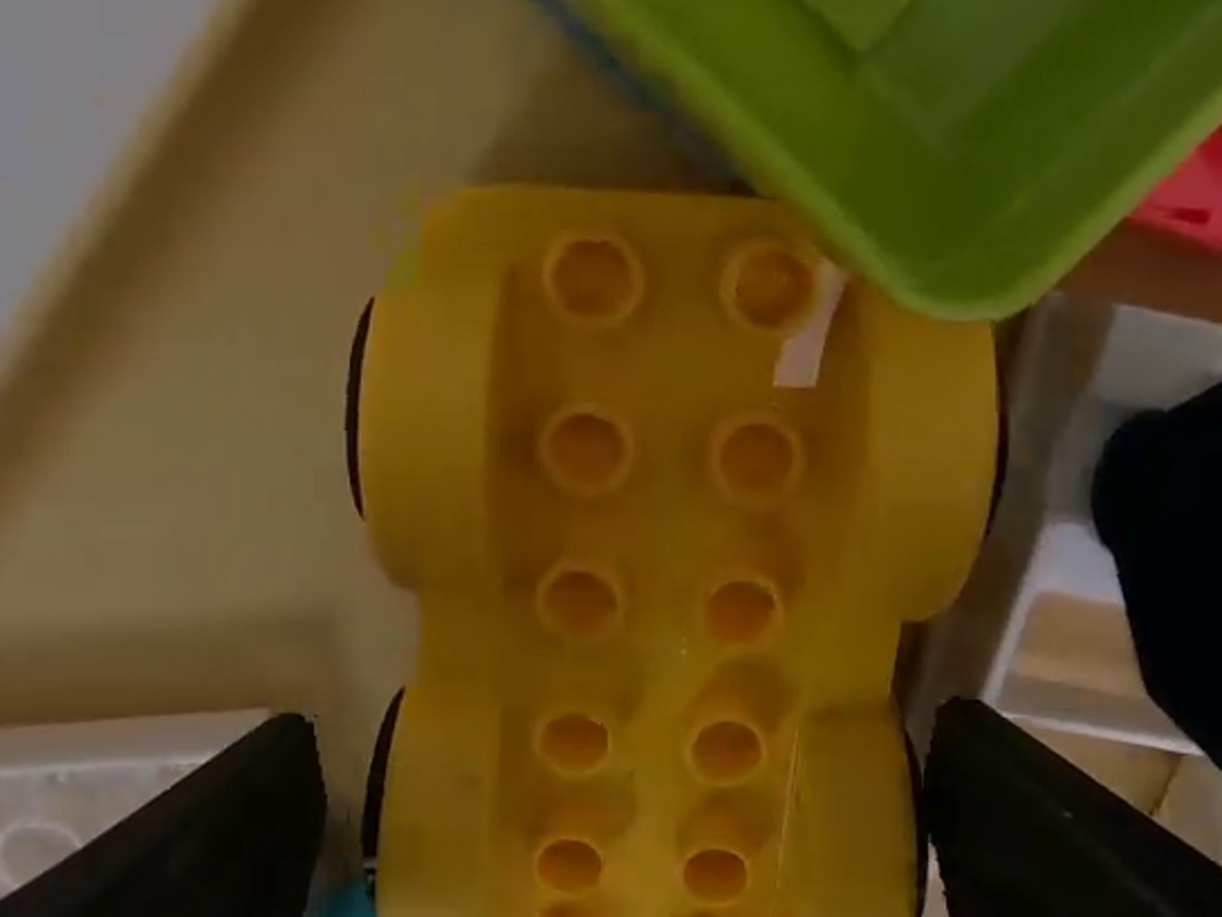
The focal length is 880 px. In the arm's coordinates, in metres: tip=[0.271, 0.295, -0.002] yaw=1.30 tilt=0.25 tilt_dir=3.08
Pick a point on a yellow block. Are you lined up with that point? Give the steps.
Yellow block: at (669, 554)
Going straight down, the gripper lands at: (624, 756)
Error right in the image: about 0.004 m
Error up in the image: about 0.026 m
Image right, in the arm's axes = (cos(yaw), sin(yaw)) = (cos(1.30), sin(1.30)) = (0.267, 0.964)
Image up, in the arm's axes = (-sin(yaw), cos(yaw)) = (-0.964, 0.267)
Move = error right * image right + error up * image up = 0.004 * (0.267, 0.964) + 0.026 * (-0.964, 0.267) = (-0.024, 0.011) m
Target = tip + move = (0.271, 0.295) + (-0.024, 0.011) = (0.247, 0.306) m
Length of the move = sqrt((-0.024)^2 + 0.011^2) = 0.026 m
Lined up (within 0.02 m)? 0.026 >= 0.02, so no
